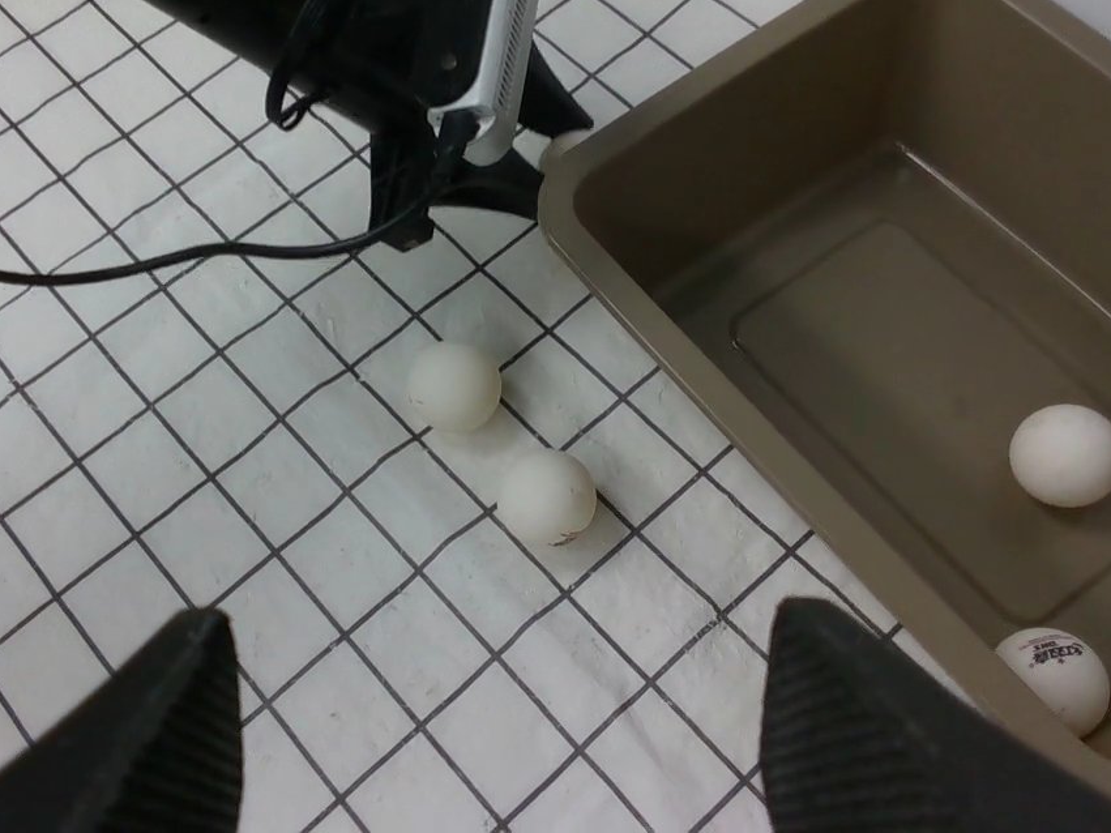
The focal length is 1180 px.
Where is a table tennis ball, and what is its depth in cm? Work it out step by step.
Location: (1068, 445)
Edges: (1067, 405), (1067, 507)
Size in pixels = 507 - 405 = 102 px
Actual size ≈ 3.9 cm
Distance from the camera = focal length * actual size / size in pixels = 1180 * 3.9 / 102 = 45.1 cm
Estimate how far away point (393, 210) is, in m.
0.43
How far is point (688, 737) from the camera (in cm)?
45.1
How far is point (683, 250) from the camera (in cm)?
53.7
